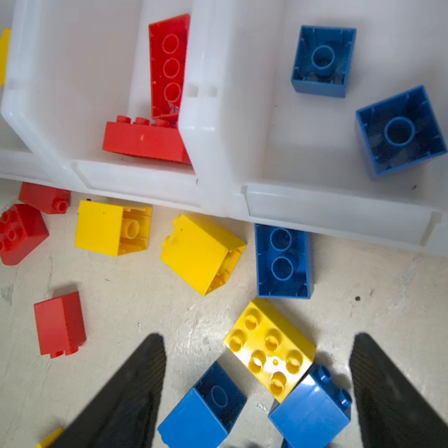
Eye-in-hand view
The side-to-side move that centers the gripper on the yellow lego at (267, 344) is 5 millimeters right.
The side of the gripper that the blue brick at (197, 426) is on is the left.
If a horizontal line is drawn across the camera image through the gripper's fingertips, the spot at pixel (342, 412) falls below it.
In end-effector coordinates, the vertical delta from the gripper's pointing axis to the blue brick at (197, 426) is 111 millimeters down.
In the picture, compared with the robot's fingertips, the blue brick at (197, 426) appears lower.
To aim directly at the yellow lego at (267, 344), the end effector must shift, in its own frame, down.
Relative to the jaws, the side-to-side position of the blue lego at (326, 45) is 41 millimeters right.
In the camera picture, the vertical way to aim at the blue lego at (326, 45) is up.
